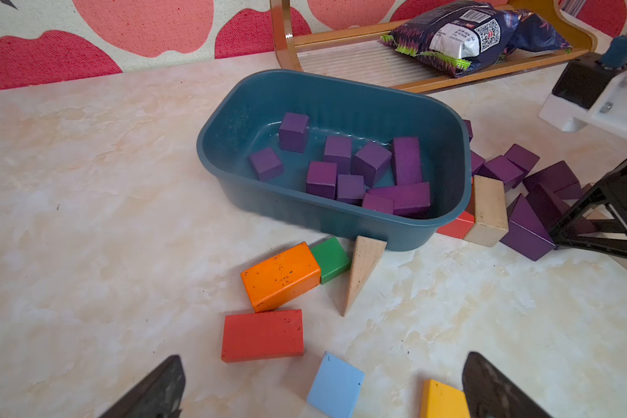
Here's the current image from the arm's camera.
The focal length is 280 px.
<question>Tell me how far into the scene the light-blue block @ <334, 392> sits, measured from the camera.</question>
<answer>17.6 centimetres</answer>
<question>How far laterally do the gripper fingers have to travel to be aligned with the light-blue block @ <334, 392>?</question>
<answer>right 0.9 centimetres</answer>
